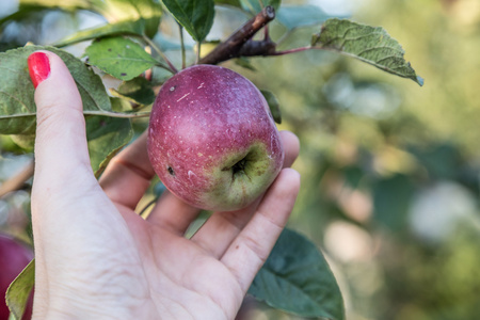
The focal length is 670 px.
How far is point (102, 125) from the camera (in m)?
0.342
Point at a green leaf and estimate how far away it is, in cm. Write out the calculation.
Location: (365, 46)
Edges: (322, 28), (422, 79)
Apparent size = √((422 - 322)² + (79 - 28)²) = 112 px
Physical size ≈ 5.3 cm
Depth = focal length × physical size / apparent size = 670 × 5.3 / 112 = 31.7 cm
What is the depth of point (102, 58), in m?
0.316
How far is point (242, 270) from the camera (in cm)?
36.8
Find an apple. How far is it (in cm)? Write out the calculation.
Location: (213, 139)
Edges: (182, 70), (244, 206)
Apparent size = √((244 - 182)² + (206 - 70)²) = 149 px
Physical size ≈ 6.7 cm
Depth = focal length × physical size / apparent size = 670 × 6.7 / 149 = 30.1 cm
